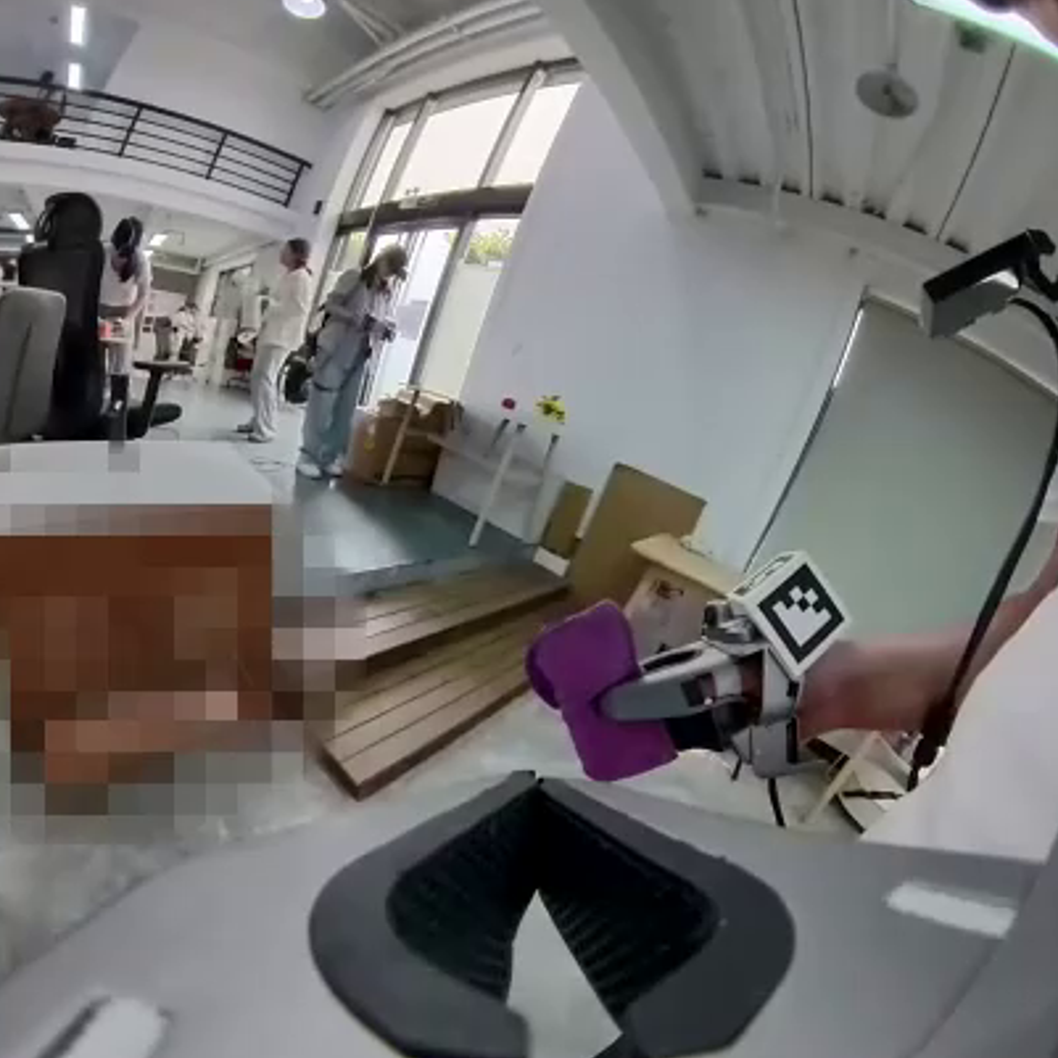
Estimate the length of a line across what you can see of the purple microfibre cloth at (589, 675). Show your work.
Physical span ≈ 13.2 cm
Edge pixels: (563, 620), (636, 775)
Apparent span = √((636 − 563)² + (775 − 620)²) = 171 px
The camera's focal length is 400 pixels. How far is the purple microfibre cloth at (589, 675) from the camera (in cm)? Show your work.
Distance = focal length × physical span / apparent span = 400 × 13.2 / 171 = 30.9 cm
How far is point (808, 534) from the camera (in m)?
2.03
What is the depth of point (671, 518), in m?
2.37
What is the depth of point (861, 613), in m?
1.90
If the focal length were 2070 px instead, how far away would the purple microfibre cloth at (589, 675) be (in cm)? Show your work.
Distance = focal length × physical span / apparent span = 2070 × 13.2 / 171 = 159.8 cm
